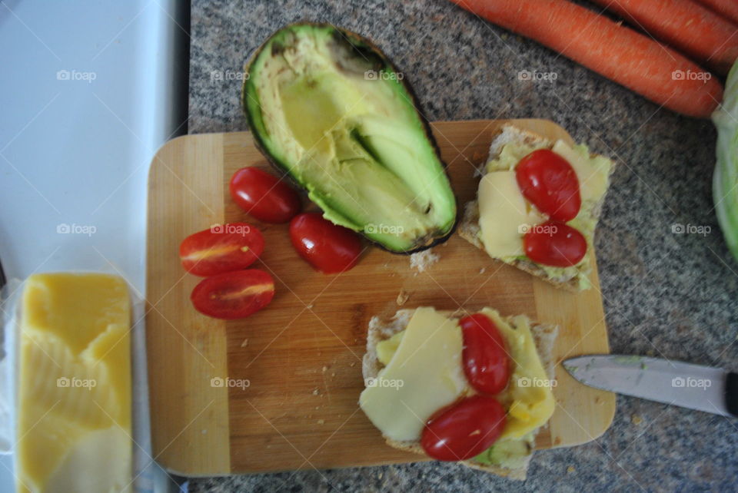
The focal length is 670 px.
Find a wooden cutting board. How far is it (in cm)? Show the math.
Position in the image: (319, 323)
Endpoints: (150, 335), (600, 308)
Apparent size = √((600 - 150)² + (335 - 308)²) = 451 px
True size ≈ 20.9 cm
Depth = focal length · true size / apparent size = 670 · 20.9 / 451 = 31.0 cm
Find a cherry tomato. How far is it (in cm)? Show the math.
Position in the image: (463, 428)
Endpoints: (423, 449), (503, 408)
Apparent size = √((503 - 423)² + (449 - 408)²) = 90 px
True size ≈ 3.8 cm
Depth = focal length · true size / apparent size = 670 · 3.8 / 90 = 28.3 cm
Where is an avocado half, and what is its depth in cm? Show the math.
Position in the image: (348, 136)
Endpoints: (270, 37), (438, 242)
Apparent size = √((438 - 270)² + (242 - 37)²) = 265 px
True size ≈ 11.3 cm
Depth = focal length · true size / apparent size = 670 · 11.3 / 265 = 28.6 cm
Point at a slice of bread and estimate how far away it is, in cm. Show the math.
Position in the image: (401, 322)
Endpoints: (367, 345), (552, 379)
Apparent size = √((552 - 367)² + (379 - 345)²) = 188 px
True size ≈ 8.4 cm
Depth = focal length · true size / apparent size = 670 · 8.4 / 188 = 29.9 cm
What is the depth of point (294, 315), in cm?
31.2
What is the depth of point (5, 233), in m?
0.319
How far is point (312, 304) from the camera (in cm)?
31.3
